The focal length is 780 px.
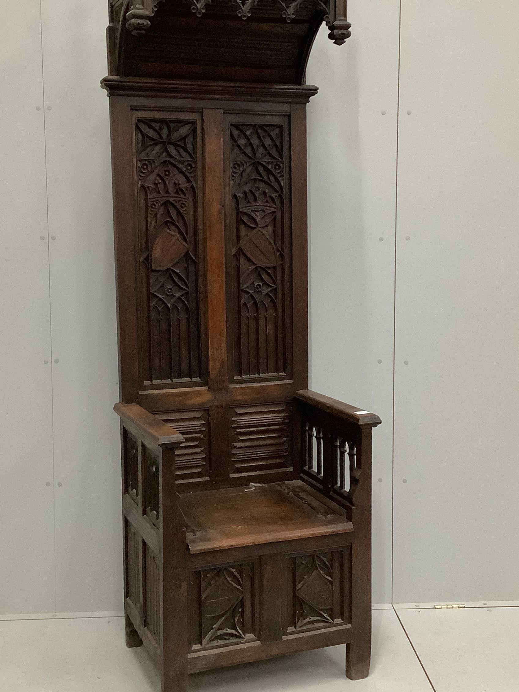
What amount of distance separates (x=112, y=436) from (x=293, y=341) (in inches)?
31.8

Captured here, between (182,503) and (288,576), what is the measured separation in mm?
482

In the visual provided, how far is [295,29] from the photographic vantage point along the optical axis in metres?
2.65

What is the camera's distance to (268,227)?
9.56 ft

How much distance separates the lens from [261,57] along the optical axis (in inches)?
108

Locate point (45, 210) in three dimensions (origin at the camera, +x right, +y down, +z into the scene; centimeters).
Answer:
(-82, -52, 296)

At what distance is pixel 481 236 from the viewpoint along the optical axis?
3.11 metres

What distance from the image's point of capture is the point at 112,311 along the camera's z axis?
3048 millimetres

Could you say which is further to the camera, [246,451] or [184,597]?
[246,451]

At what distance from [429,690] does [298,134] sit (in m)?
1.97

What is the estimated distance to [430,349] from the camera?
3152 mm

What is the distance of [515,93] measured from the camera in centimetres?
306

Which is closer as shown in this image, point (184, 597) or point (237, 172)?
point (184, 597)

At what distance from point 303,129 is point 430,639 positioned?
195cm

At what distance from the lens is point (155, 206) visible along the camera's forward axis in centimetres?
278

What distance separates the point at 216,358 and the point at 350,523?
2.48 feet

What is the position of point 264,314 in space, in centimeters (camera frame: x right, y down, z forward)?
(2, -12, 295)

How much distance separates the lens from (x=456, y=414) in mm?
3180

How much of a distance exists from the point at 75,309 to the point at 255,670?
1.46 meters

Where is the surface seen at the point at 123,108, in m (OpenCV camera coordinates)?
(-0.47, -0.82, 2.66)
